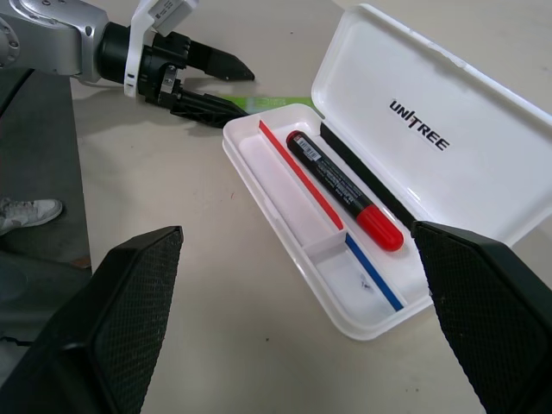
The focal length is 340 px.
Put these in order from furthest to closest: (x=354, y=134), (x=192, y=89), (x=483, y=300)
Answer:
(x=192, y=89) → (x=354, y=134) → (x=483, y=300)

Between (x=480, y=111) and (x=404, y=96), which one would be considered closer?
(x=480, y=111)

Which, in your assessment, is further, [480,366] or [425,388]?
[425,388]

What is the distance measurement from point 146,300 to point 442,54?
8.30 inches

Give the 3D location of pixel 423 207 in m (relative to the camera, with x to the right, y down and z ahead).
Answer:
(0.103, 0.001, 0.230)

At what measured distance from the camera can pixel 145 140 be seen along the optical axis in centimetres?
28.6

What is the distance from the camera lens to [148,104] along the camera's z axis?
12.44 inches

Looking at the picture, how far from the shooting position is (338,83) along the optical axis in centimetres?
27.4

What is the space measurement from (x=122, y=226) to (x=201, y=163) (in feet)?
0.257

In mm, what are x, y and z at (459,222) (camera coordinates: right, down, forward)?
(118, 11, 212)

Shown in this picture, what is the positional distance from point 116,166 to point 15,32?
0.115 metres

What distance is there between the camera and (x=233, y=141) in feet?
0.903

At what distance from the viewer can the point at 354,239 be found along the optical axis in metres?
0.217

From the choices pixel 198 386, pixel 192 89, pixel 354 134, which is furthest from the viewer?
pixel 192 89

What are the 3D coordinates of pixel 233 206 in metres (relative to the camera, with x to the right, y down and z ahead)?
(-0.028, 0.000, 0.248)

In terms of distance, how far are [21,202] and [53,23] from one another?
3.208 feet

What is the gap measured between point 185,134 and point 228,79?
88 mm

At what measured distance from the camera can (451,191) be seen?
213 millimetres

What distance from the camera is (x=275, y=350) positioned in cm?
18.5

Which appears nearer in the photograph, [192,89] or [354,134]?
[354,134]

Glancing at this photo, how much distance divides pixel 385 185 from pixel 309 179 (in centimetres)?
5.5

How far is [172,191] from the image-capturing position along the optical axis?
9.97 inches

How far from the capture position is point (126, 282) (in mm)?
66
